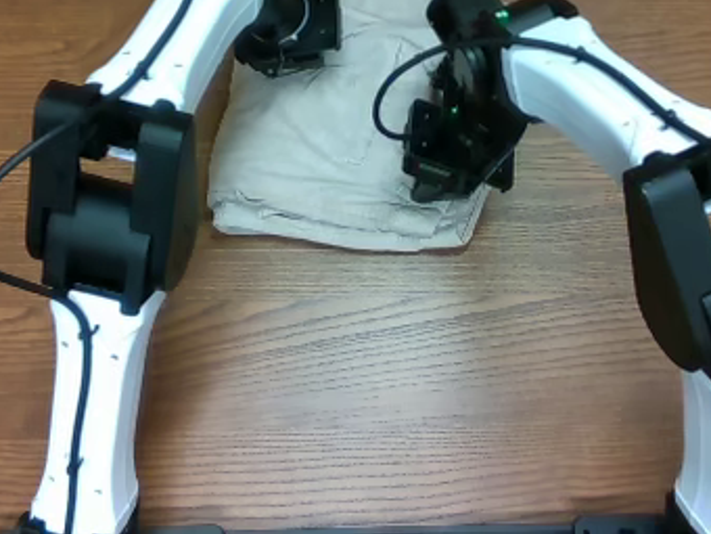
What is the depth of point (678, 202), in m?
0.507
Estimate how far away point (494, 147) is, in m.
0.805
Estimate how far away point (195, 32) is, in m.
0.620
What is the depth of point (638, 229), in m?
0.532
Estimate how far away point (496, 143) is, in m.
0.801
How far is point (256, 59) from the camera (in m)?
0.880
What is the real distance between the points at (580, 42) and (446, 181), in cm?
22.6
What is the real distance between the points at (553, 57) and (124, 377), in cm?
35.7
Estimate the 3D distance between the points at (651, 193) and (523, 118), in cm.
27.3
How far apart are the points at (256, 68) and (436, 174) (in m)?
0.201
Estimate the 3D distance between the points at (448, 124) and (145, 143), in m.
0.335
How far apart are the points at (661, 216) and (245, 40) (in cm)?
48.6
